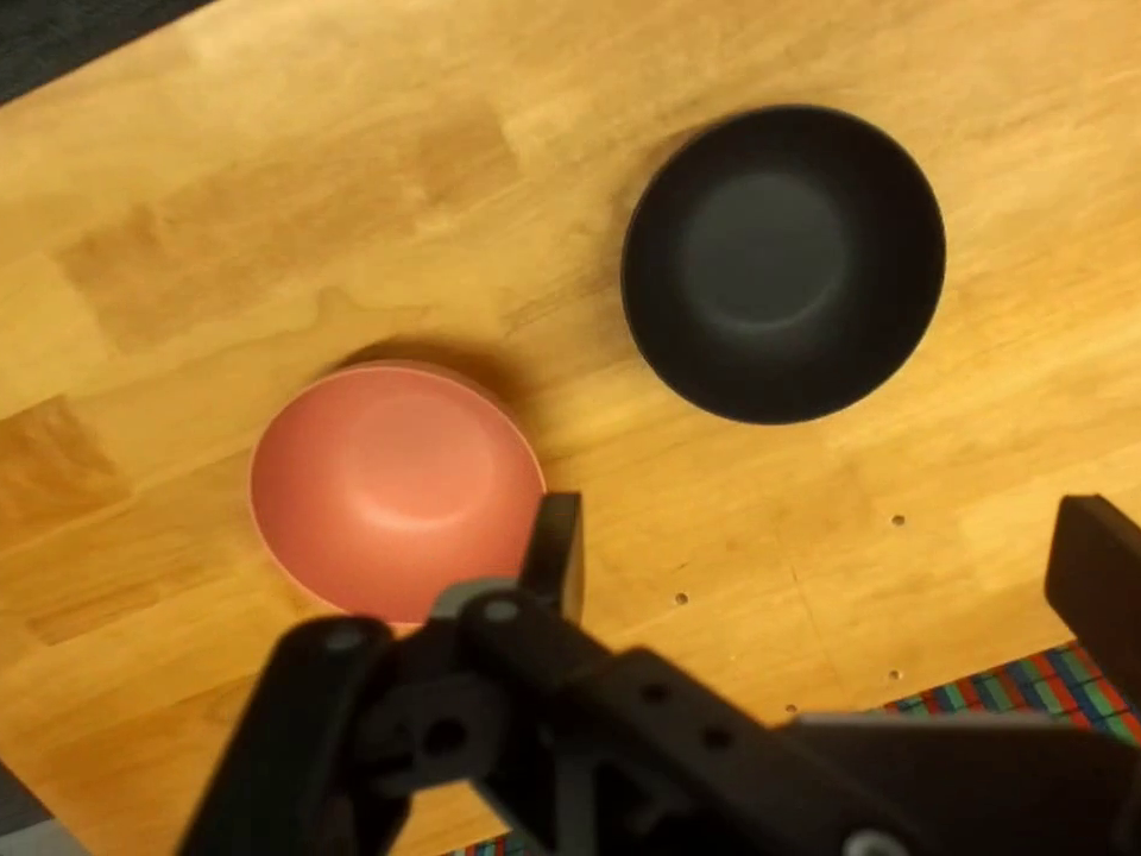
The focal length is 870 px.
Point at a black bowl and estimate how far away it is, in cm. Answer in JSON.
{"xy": [785, 245], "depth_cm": 52.4}
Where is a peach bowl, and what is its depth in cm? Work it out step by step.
Location: (394, 467)
Edge pixels: (270, 551), (517, 427)
Size in pixels = sqrt((517 - 270)**2 + (551 - 427)**2) = 276 px
Physical size ~ 16.8 cm
Distance = focal length * physical size / size in pixels = 870 * 16.8 / 276 = 53.0 cm
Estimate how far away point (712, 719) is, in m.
0.09
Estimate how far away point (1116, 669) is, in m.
0.14
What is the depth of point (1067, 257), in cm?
53.4
